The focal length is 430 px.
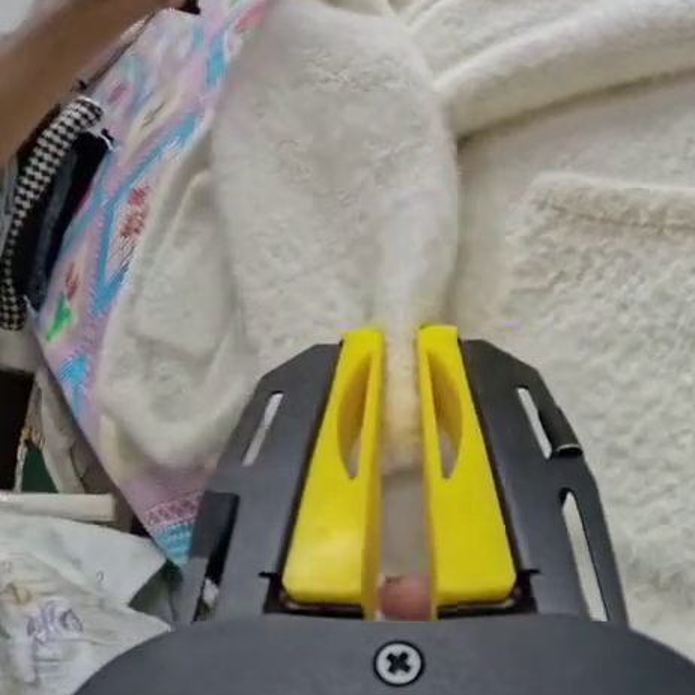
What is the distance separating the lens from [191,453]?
31.5 centimetres

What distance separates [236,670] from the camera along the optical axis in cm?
4.7

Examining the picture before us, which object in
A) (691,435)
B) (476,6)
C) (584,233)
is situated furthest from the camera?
(476,6)

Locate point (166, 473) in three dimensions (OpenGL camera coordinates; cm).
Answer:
(-16.4, -11.0, -35.8)

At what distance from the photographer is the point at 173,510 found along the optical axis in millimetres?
340

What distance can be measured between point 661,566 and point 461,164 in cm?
23.0

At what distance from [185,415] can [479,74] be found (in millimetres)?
314

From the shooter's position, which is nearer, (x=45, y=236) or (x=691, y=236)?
(x=691, y=236)

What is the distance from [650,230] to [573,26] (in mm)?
138

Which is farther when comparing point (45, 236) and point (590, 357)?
point (45, 236)

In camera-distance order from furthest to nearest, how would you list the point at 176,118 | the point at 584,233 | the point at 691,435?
the point at 176,118
the point at 584,233
the point at 691,435

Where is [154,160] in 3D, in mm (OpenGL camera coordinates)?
(-315, 292, -613)

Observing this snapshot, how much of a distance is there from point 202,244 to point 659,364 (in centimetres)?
35.9

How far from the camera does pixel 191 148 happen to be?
1.372 ft

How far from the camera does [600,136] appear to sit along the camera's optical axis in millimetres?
183

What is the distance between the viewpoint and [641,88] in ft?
0.567

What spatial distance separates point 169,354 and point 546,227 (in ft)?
1.011

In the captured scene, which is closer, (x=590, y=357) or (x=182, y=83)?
(x=590, y=357)

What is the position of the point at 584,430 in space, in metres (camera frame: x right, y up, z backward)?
(0.100, -0.036, -0.162)

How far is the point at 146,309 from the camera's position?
0.395 metres

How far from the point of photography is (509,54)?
0.201 metres

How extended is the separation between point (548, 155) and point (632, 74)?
7.2cm

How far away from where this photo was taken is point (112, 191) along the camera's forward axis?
27.54 inches
